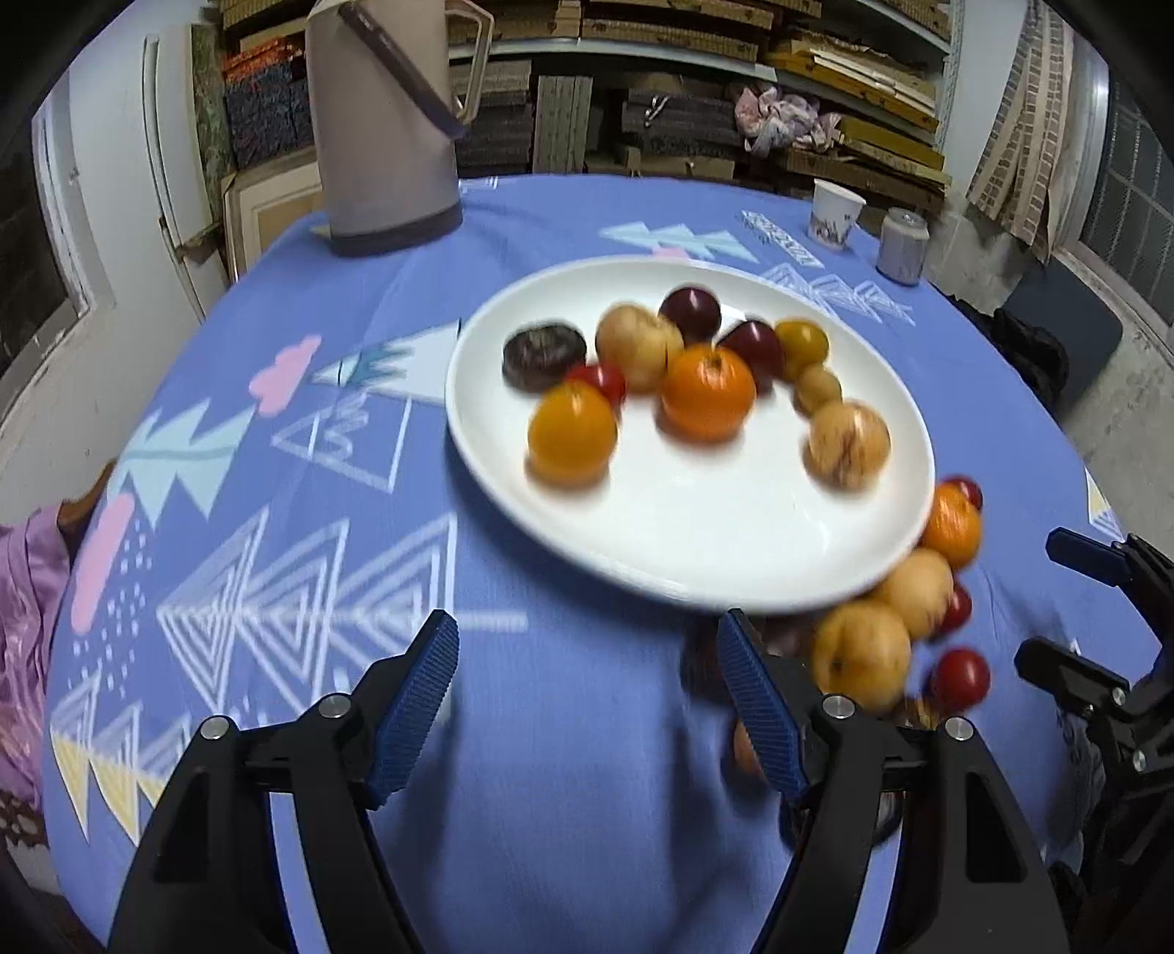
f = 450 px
Considering only the image's vertical axis, to reach the dark fruit located at (x=752, y=339), which way does the white plate located at (x=723, y=528) need to move?
up
Okay, so there's the small jar. Is the dark fruit located at (x=752, y=339) closer to the camera than that, or farther?
closer
Along the camera's axes, how far is it from the dark fruit located at (x=752, y=339) to the orange located at (x=706, y=389) in each of left/right, up/down and forward/back? Answer in centimeters.
3.4 cm left, then 3.6 cm down, then 2.5 cm back
Is the orange located at (x=706, y=389) too wide for gripper fingers that max out at 2 cm?
yes
To get to the small jar in this view, which way must the orange located at (x=706, y=389) slide, left or right?
right
